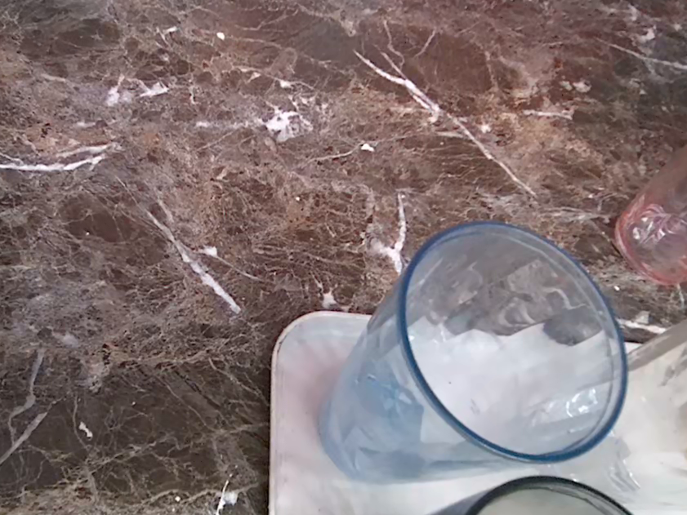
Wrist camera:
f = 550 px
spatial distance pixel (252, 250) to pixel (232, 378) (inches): 3
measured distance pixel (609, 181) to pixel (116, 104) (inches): 15
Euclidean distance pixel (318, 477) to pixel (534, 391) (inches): 5
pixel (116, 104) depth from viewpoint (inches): 15
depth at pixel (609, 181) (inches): 19
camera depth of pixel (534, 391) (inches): 9
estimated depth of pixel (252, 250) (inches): 14
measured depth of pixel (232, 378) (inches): 12
